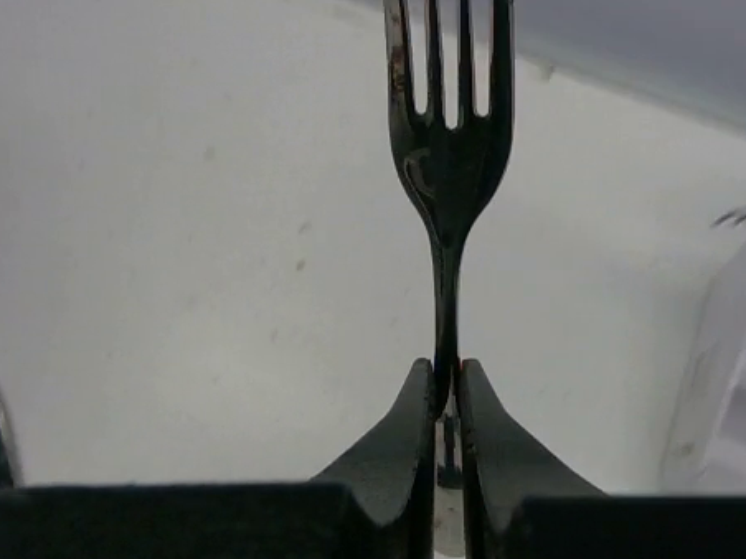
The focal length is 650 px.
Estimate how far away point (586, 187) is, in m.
0.428
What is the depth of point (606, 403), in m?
0.376
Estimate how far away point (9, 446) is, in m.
0.370
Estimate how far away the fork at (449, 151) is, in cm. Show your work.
Actual size ≈ 2.3 cm
Edge pixels: (393, 154), (508, 149)
Size in the image = √((508 − 393)² + (154 − 149)²) = 115 px
Depth = focal length × actual size ÷ size in the image = 650 × 2.3 ÷ 115 = 13.0 cm
